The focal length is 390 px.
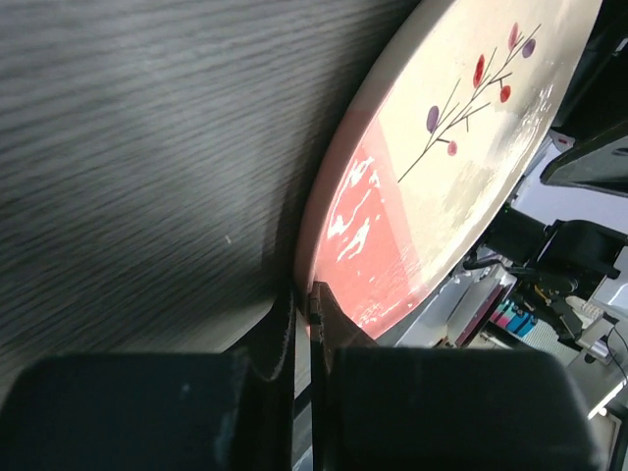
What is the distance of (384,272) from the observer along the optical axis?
201 mm

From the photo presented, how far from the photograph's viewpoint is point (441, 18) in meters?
0.103

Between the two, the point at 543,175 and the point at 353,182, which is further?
the point at 543,175

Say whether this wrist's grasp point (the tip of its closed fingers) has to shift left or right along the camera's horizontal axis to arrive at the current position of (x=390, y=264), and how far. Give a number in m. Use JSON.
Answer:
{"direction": "right", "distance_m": 0.043}

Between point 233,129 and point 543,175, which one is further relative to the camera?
point 543,175

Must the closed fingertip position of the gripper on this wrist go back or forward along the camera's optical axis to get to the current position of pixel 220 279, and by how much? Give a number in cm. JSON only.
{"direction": "back", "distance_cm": 3.7}

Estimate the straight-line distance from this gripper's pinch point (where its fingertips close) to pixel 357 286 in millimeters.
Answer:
42

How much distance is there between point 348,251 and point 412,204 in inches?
1.76

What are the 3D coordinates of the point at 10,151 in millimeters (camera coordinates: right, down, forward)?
(-44, -12, 55)

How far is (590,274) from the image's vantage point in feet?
1.401

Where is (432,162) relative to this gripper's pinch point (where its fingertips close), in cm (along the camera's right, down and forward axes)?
(5.5, -5.1, 2.0)

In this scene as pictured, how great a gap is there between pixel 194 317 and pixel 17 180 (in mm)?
65

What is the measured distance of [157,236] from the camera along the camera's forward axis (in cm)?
8.5

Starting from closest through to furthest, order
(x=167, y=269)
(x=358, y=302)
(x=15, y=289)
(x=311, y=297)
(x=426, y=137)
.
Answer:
(x=15, y=289)
(x=167, y=269)
(x=311, y=297)
(x=426, y=137)
(x=358, y=302)

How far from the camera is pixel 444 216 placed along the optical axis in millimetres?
228

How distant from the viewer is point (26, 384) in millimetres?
32

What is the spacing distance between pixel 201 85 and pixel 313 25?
0.032 meters

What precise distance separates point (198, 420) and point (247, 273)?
0.093 m

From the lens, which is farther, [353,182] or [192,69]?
[353,182]

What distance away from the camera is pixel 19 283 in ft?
0.216

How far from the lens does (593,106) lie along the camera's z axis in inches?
9.90

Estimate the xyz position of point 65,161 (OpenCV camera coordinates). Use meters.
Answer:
(-0.040, -0.012, 0.061)

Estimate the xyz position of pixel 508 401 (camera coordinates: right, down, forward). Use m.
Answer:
(0.016, 0.014, 0.032)

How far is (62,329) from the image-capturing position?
78 millimetres

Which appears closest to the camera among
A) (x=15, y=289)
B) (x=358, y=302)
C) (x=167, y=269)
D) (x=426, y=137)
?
(x=15, y=289)
